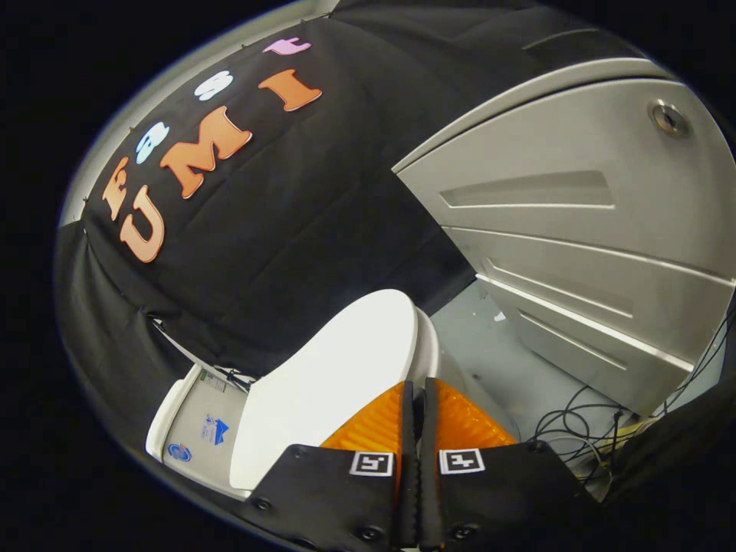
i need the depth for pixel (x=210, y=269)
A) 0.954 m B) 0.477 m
A) 0.954 m
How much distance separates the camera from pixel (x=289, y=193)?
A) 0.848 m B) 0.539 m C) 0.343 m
A) 0.848 m
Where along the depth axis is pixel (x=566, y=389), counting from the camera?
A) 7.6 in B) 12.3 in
B) 12.3 in
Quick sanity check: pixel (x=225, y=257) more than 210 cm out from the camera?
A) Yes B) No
B) No
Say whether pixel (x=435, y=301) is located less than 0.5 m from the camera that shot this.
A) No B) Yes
A) No
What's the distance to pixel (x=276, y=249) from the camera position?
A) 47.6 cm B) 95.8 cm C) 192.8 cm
B) 95.8 cm
